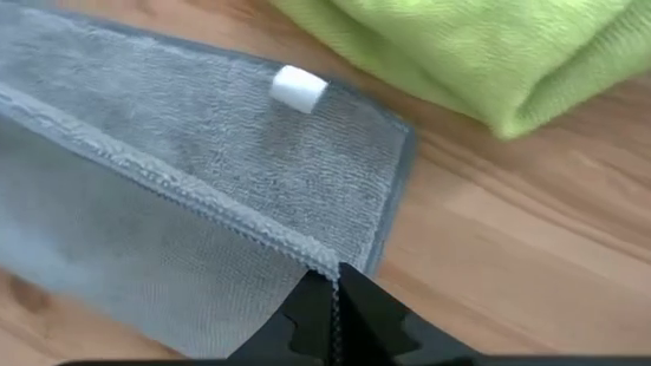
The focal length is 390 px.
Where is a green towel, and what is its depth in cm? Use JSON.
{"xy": [508, 59], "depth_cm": 13.2}
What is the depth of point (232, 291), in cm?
19.7
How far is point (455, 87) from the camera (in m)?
0.15
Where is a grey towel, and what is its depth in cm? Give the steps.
Pixel: (128, 226)
Endpoints: (95, 305), (184, 40)
Span in the image = sqrt((184 - 95)**2 + (305 - 40)**2) = 280 px
True span ~ 15.6 cm
Depth = focal length * true span / span in the image = 390 * 15.6 / 280 = 21.7 cm
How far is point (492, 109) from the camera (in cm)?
14.6
